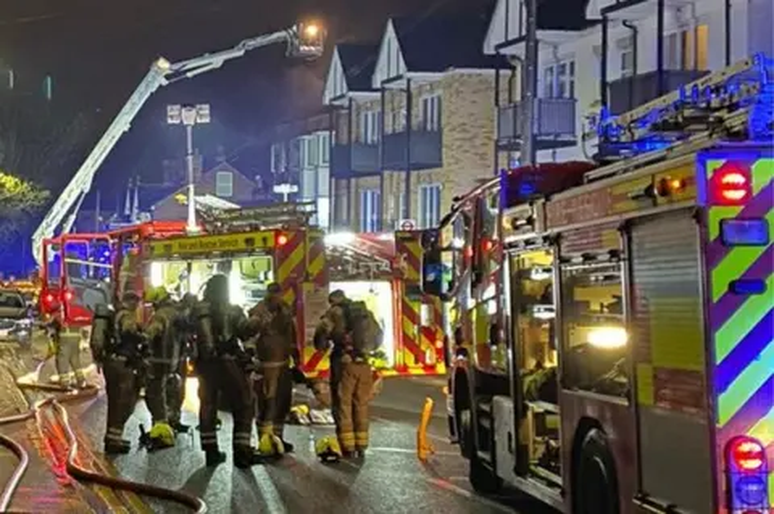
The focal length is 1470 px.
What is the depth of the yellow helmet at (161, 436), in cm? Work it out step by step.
Edges: (148, 434), (174, 434)
True size ~ 26.5 cm
Apparent size = 174 - 148 = 26 px
Distance = focal length * true size / apparent size = 1470 * 26.5 / 26 = 1498.3 cm
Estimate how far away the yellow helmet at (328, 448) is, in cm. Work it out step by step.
Edges: (314, 450), (341, 450)
True size ~ 24.3 cm
Apparent size = 341 - 314 = 27 px
Distance = focal length * true size / apparent size = 1470 * 24.3 / 27 = 1323.0 cm
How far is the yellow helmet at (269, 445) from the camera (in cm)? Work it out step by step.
Edges: (257, 448), (284, 448)
True size ~ 25.2 cm
Apparent size = 284 - 257 = 27 px
Distance = focal length * true size / apparent size = 1470 * 25.2 / 27 = 1372.0 cm
